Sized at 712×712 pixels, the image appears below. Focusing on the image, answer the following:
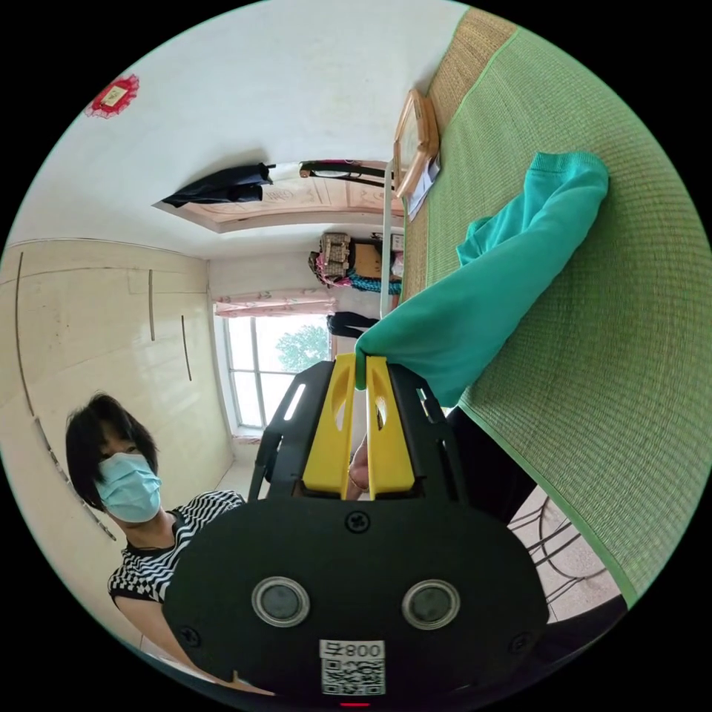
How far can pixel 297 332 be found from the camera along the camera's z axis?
3.542 m

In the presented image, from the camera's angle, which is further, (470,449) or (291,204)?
(291,204)

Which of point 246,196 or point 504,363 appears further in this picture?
point 246,196

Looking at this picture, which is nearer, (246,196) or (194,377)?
(246,196)

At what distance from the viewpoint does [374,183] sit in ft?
3.634

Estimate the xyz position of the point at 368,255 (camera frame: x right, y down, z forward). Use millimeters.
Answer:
(111, -1297, 2404)

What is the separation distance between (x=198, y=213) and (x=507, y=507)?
2848 millimetres

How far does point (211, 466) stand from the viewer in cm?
313.6

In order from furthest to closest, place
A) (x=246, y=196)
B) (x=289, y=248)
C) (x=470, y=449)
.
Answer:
(x=289, y=248)
(x=246, y=196)
(x=470, y=449)

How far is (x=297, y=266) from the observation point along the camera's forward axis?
2.988 m

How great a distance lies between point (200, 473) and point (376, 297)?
4.382 metres

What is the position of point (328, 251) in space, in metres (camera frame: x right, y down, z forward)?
(-0.355, -1.261, 2.231)

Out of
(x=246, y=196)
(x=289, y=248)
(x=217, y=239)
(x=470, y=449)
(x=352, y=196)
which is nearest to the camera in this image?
(x=470, y=449)

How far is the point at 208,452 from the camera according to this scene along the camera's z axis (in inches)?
123.06

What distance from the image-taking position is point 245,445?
386.4 centimetres

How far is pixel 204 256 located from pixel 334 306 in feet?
7.902

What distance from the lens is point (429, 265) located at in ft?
2.114

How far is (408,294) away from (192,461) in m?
4.087

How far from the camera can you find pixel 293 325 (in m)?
3.500

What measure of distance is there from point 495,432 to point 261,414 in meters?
4.575

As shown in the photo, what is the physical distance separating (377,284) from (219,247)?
2.375 m

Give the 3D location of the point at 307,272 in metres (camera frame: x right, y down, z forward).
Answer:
(-0.809, -1.358, 3.023)

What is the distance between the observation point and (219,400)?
363.0 centimetres
